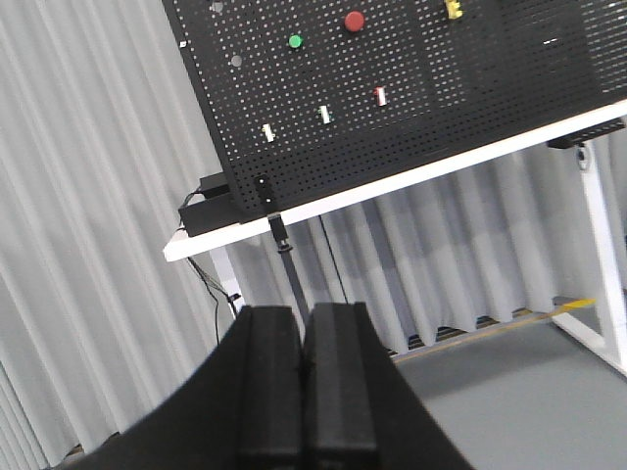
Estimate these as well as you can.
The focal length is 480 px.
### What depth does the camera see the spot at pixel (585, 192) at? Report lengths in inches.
Approximately 53.5 in.

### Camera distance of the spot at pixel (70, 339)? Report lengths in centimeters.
Approximately 187.0 cm.

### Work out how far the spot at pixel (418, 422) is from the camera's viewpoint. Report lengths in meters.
Approximately 0.076 m.

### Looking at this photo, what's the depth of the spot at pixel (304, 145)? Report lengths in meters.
Approximately 1.047 m.

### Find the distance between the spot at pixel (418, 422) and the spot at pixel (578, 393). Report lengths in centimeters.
Approximately 167.6 cm.

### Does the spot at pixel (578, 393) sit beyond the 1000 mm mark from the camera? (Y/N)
Y.

